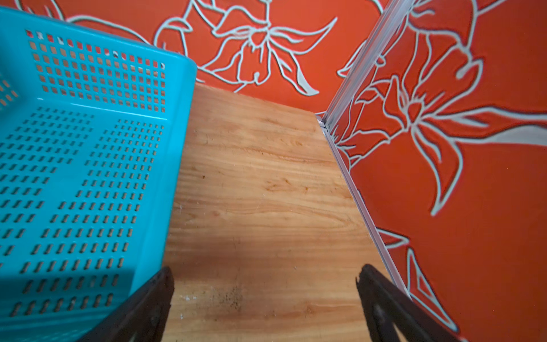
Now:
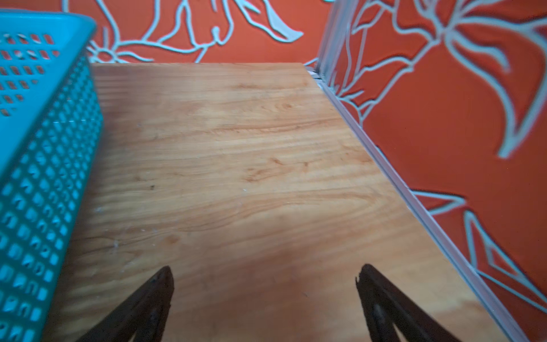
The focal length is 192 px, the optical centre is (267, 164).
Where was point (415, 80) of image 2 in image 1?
[389, 150]
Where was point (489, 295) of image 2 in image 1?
hidden
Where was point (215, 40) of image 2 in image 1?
[254, 80]
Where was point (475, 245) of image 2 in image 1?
[411, 274]
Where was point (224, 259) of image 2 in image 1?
[247, 234]
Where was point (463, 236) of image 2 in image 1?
[405, 267]
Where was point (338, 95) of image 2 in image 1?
[336, 143]
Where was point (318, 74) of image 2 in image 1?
[324, 124]
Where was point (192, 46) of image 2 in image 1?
[236, 80]
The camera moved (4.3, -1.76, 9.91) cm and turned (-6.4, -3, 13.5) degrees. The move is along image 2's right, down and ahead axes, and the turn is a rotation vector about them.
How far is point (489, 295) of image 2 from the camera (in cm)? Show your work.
Match in image 1: hidden, so can't triangulate
Estimated depth ≈ 22.1 cm
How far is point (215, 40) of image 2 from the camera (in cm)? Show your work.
Match in image 1: (254, 80)
Lens distortion: small, but non-square pixels can throw off triangulation
Estimated depth ≈ 39.2 cm
